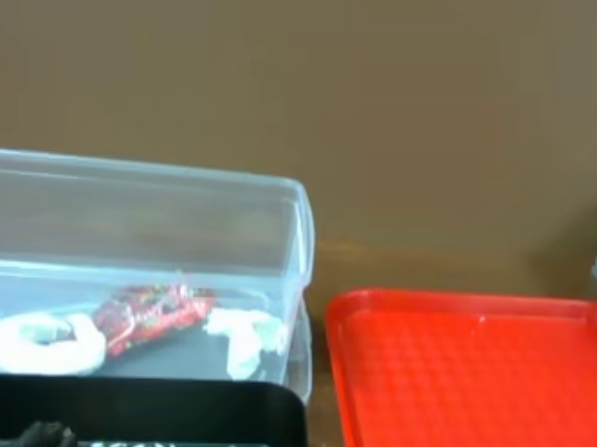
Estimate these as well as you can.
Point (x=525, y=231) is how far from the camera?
Roughly 25.4 in.
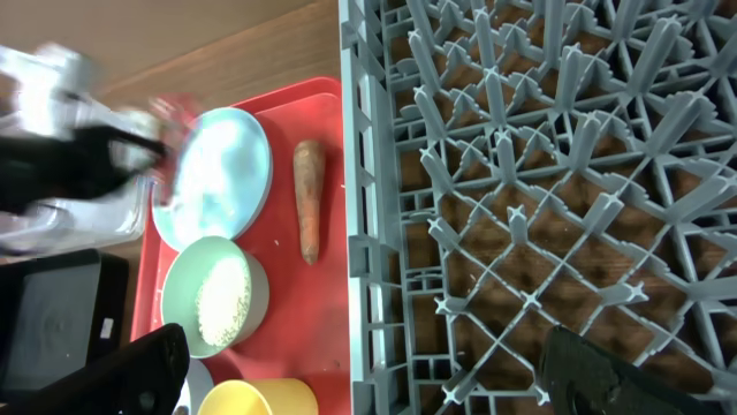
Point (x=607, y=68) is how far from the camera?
Roughly 11.6 in.
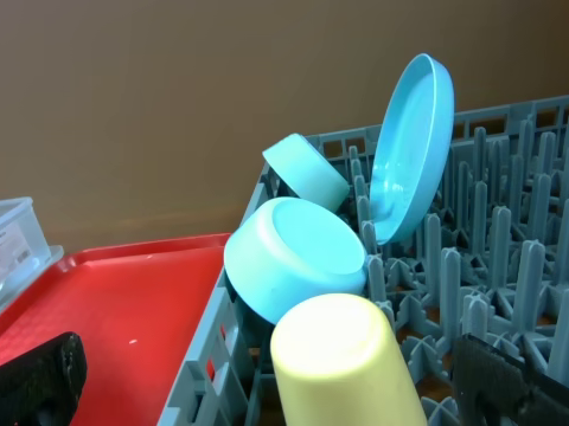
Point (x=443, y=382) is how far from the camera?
Roughly 10.9 in.
